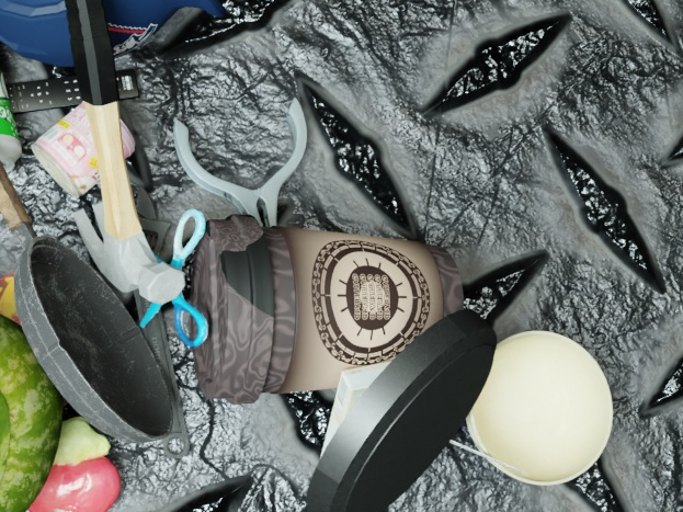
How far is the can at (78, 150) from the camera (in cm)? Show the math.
Opposite edges: (52, 177), (120, 120)
Real span ~ 8.5 cm
Span in pixels = sqrt((120 - 52)**2 + (177 - 120)**2) = 89 px
Focal length ~ 1010 px
Distance from the camera = focal length * real span / span in pixels = 1010 * 8.5 / 89 = 96.5 cm
